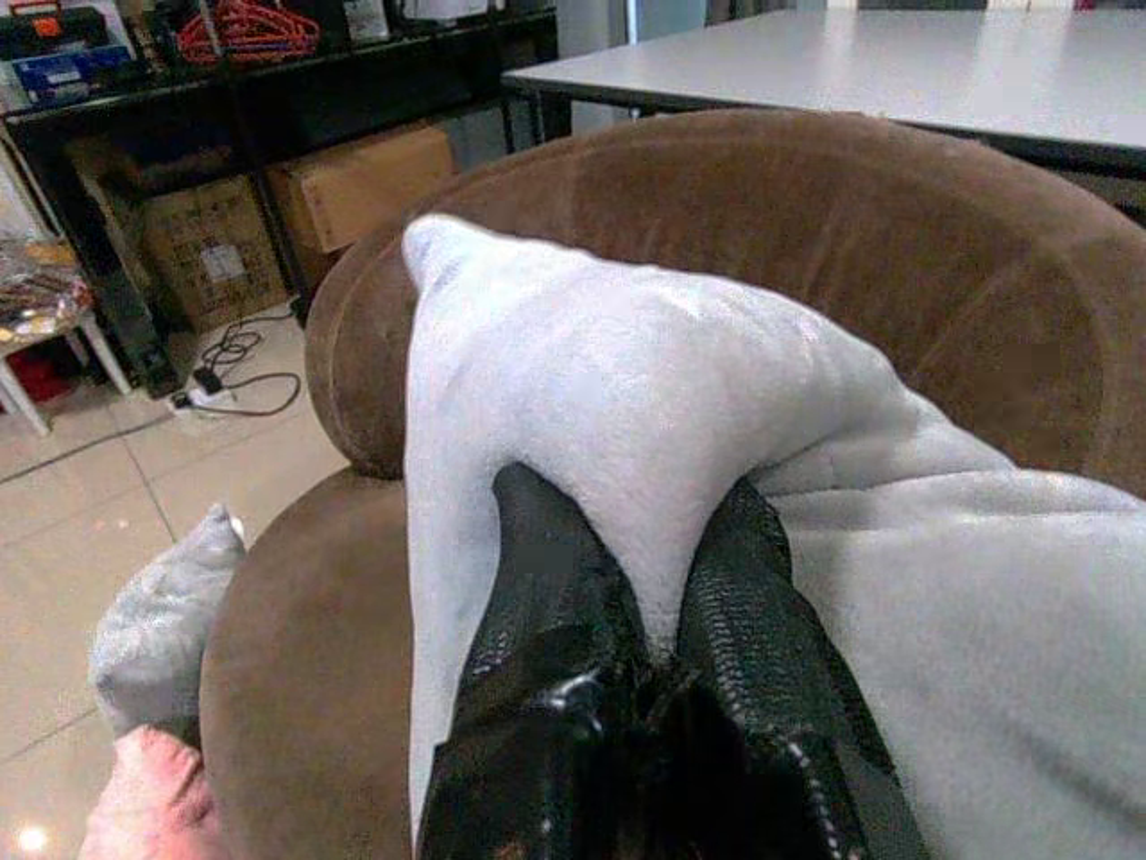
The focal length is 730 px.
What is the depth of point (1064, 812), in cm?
7.5
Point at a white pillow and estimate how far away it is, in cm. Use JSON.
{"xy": [641, 384], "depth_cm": 7.5}
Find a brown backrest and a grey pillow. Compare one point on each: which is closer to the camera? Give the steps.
Brown backrest: pixel (992, 276), depth ≈ 51.1 cm
Grey pillow: pixel (145, 663), depth ≈ 71.1 cm
Depths: 51.1 < 71.1
Closer to the camera: brown backrest
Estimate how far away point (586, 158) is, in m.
0.802
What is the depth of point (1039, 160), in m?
0.619
